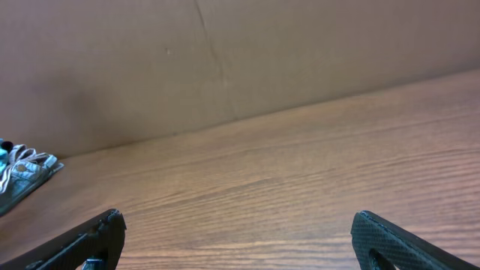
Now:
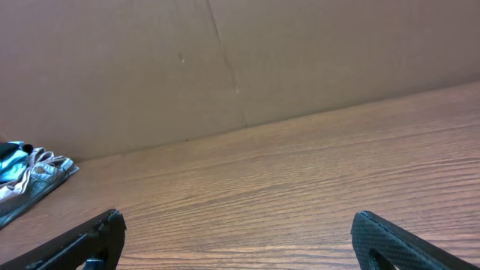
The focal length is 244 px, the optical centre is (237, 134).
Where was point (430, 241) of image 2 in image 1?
[415, 233]
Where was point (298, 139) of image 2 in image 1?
[286, 133]
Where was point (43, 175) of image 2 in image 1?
[24, 174]
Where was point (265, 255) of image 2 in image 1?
[254, 251]
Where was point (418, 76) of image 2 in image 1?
[405, 68]
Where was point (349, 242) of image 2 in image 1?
[337, 236]
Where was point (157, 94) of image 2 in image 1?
[143, 87]
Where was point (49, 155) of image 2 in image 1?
[30, 152]
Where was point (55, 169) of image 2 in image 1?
[38, 166]
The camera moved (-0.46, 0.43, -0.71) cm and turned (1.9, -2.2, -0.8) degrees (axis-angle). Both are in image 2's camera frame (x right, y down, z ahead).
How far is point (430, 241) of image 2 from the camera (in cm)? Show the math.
In image 1: (415, 233)
Lens distortion: small
Corrected for the turn = (415, 233) rotated by (-1.9, 2.2, 0.8) degrees = (431, 248)
Disparity in y = 248 − 241 = 7 px, too small to triangulate
Depth ≈ 25.3 cm
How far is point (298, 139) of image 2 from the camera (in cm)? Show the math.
In image 1: (286, 133)
Lens distortion: small
Corrected for the turn = (286, 133) rotated by (-1.9, 2.2, 0.8) degrees = (296, 142)
Disparity in y = 142 − 139 = 3 px, too small to triangulate
Depth ≈ 52.3 cm
